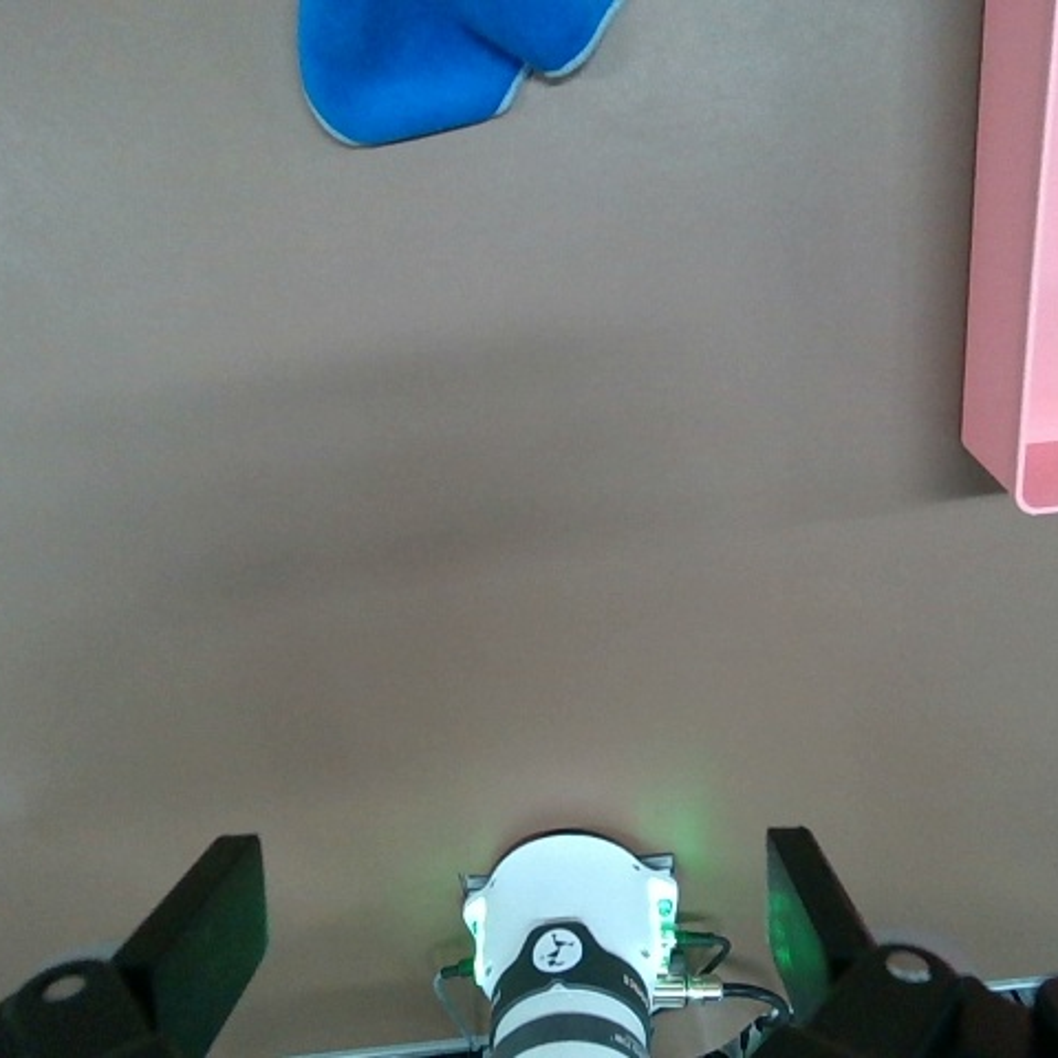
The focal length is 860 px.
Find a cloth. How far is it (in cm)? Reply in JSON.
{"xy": [444, 56], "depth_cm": 49.3}
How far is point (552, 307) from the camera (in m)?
0.563
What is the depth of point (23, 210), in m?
0.539
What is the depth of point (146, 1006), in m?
0.110
